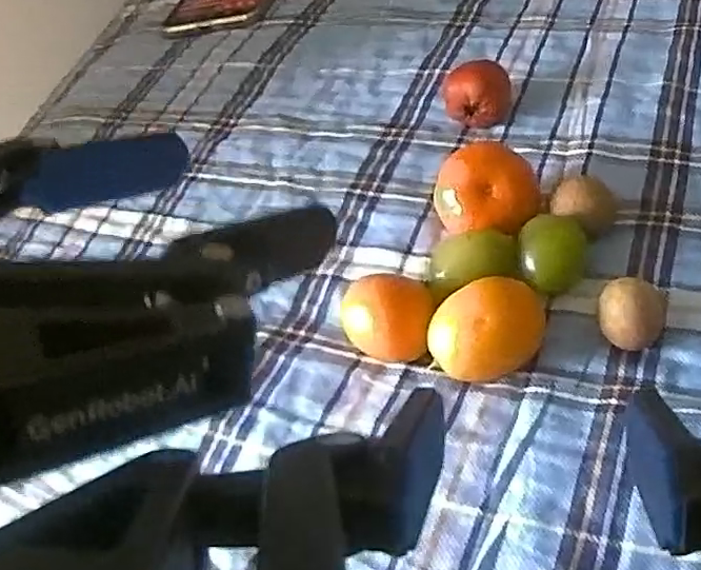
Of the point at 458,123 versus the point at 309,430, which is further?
the point at 458,123

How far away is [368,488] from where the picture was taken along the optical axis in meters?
0.095

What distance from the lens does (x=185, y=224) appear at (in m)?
0.366

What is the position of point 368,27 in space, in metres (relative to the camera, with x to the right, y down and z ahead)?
(0.007, -0.148, 0.437)

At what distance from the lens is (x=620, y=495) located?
20.8 centimetres

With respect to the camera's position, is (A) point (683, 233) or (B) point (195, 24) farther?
(B) point (195, 24)

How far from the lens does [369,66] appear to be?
0.410 meters

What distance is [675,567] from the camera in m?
0.189

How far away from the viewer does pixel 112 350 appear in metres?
0.143

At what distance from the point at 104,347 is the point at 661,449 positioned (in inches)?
3.95

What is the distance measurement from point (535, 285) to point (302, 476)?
0.620ft

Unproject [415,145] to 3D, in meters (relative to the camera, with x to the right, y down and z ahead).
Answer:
(0.029, -0.063, 0.352)

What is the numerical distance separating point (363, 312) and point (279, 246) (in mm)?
71

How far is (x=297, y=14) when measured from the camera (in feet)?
1.564

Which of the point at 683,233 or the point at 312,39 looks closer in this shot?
the point at 683,233

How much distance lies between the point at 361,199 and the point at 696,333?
0.155 meters

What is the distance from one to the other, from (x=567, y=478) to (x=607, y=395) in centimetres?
3.4

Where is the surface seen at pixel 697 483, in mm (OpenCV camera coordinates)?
(42, 26, 89)

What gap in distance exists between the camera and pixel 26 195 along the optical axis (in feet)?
0.688

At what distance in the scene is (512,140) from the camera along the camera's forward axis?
0.335 meters

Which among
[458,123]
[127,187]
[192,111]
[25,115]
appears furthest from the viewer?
[25,115]

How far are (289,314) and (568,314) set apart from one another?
4.28 inches

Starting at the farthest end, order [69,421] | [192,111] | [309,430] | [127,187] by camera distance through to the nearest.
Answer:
1. [192,111]
2. [309,430]
3. [127,187]
4. [69,421]
